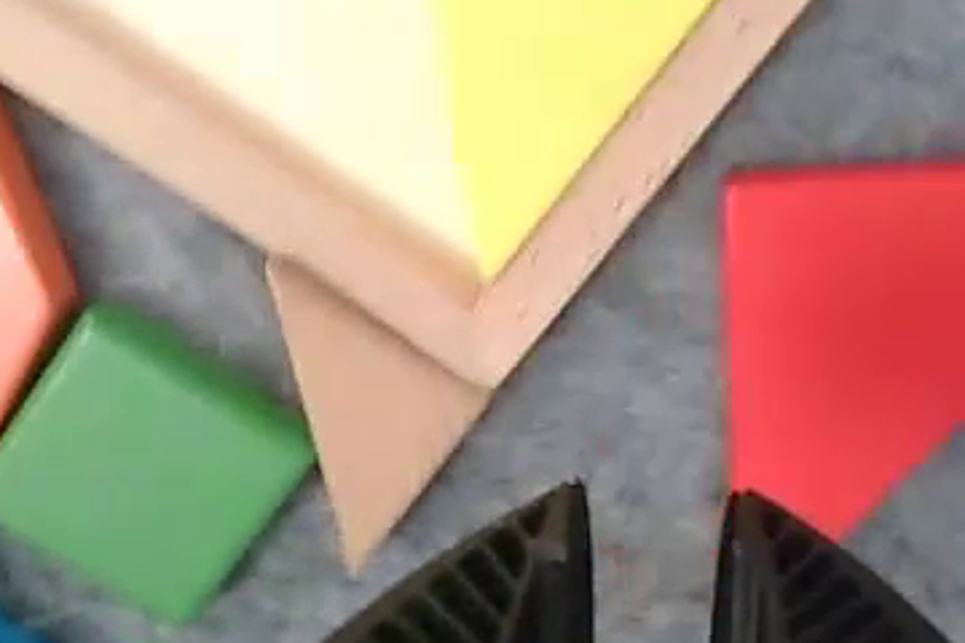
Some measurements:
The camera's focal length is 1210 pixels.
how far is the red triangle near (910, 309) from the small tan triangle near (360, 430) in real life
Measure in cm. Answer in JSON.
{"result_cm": 7.8}

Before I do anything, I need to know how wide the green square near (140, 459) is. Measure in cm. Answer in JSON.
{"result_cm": 3.6}

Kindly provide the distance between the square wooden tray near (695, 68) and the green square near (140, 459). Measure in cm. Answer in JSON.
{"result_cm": 9.3}

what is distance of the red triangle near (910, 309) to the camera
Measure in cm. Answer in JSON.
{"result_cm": 16.7}

